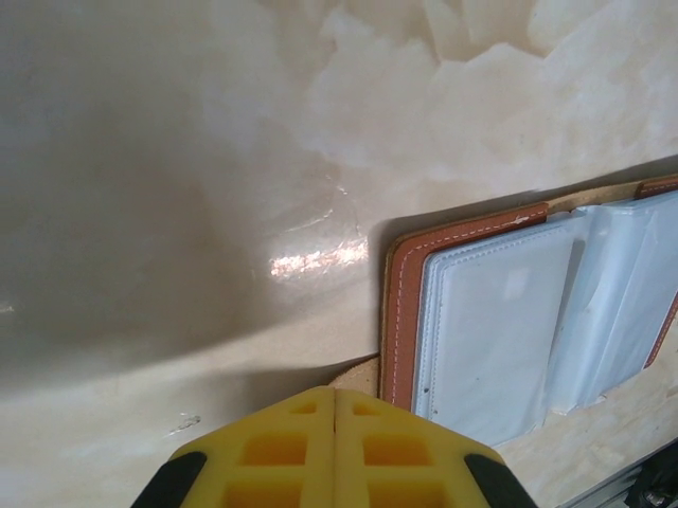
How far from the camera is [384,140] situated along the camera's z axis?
9.9 centimetres

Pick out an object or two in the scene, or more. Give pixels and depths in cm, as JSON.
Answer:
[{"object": "open card holder", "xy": [498, 318], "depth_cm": 13.2}]

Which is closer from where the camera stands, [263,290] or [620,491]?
[263,290]

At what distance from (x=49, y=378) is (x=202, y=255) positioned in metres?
0.042

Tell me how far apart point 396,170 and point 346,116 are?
20 mm

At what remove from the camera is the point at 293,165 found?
92mm

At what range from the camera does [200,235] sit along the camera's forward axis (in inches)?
3.52

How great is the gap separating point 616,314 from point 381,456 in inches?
5.14

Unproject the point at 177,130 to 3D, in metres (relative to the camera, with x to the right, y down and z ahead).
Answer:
(-0.029, -0.024, 0.079)

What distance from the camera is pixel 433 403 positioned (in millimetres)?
139

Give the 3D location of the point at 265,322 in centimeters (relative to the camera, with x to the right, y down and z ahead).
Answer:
(-1.7, 1.6, 10.6)

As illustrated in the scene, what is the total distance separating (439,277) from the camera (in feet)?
0.380

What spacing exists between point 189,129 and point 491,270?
0.296ft

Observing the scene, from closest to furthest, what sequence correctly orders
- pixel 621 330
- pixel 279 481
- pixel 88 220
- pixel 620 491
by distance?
pixel 279 481 < pixel 88 220 < pixel 621 330 < pixel 620 491

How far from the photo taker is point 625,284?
15.0cm

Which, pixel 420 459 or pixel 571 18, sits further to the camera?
pixel 571 18

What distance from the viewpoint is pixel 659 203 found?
0.140m

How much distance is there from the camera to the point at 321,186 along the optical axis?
0.097 m
